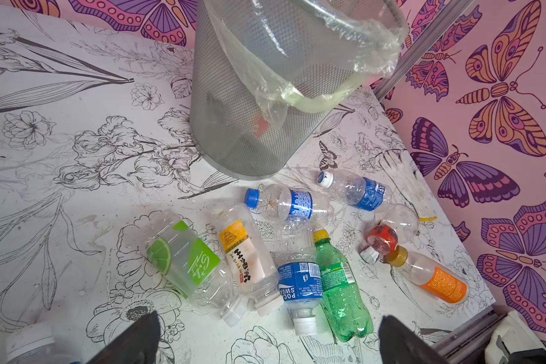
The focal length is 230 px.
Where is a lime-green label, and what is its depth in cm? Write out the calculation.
Location: (203, 259)
Opposite edges: (189, 253), (210, 272)
Size in pixels = sqrt((210 - 189)^2 + (272 - 253)^2) = 28 px
Actual size ≈ 3.3 cm
Distance = focal length * actual size / size in pixels = 230 * 3.3 / 28 = 27.1 cm
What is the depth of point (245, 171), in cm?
40.7
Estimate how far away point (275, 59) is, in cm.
22.7
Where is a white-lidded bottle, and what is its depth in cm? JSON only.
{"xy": [250, 261], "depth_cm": 31.8}
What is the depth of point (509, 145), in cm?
57.1
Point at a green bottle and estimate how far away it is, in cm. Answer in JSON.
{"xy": [345, 309], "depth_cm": 33.8}
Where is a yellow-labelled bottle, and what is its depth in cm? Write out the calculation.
Location: (424, 271)
Opposite edges: (392, 252), (465, 297)
Size in pixels = sqrt((465 - 392)^2 + (297 - 252)^2) = 86 px
Actual size ≈ 16.1 cm
Distance = focal length * actual size / size in pixels = 230 * 16.1 / 86 = 43.1 cm
